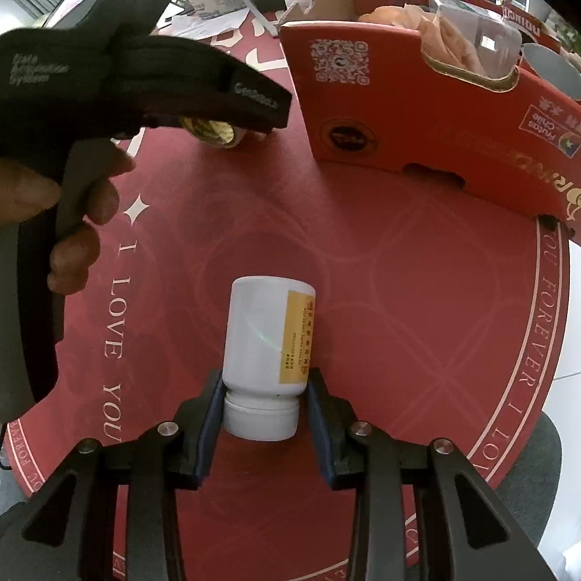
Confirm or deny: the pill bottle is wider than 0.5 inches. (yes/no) Yes.
